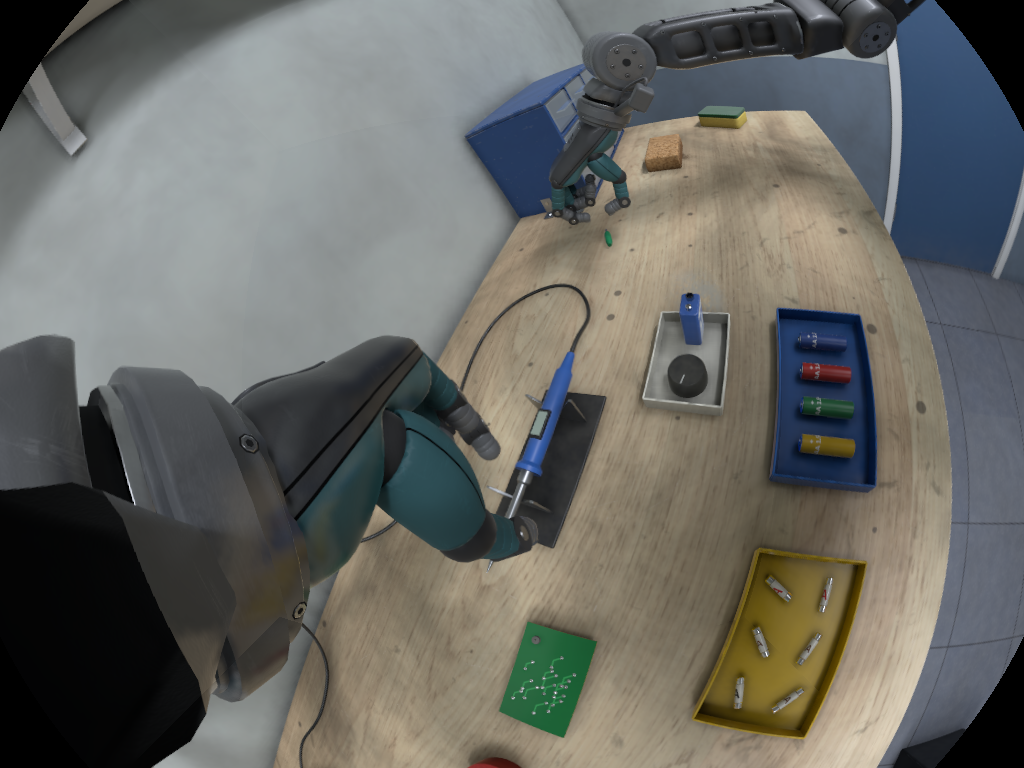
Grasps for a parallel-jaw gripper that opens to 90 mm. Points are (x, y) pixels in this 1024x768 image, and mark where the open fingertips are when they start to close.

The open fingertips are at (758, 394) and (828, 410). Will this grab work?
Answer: No

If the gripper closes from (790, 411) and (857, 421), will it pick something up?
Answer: Yes

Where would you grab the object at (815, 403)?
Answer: [[824, 394], [824, 431]]

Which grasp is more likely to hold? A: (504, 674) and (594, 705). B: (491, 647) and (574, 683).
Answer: A

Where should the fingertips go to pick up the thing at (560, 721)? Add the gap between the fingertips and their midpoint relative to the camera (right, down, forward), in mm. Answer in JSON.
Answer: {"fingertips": [[508, 662], [598, 692]], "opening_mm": 82, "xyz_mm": [31, 233, 201]}

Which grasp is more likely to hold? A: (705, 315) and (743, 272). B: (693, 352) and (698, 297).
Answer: B

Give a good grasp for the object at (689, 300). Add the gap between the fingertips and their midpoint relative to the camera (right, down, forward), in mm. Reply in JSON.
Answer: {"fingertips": [[672, 322], [713, 326]], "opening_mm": 41, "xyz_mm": [170, -56, 289]}

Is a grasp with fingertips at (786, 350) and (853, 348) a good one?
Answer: Yes

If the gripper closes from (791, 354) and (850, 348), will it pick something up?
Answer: Yes

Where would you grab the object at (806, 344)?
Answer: [[784, 344], [854, 349]]

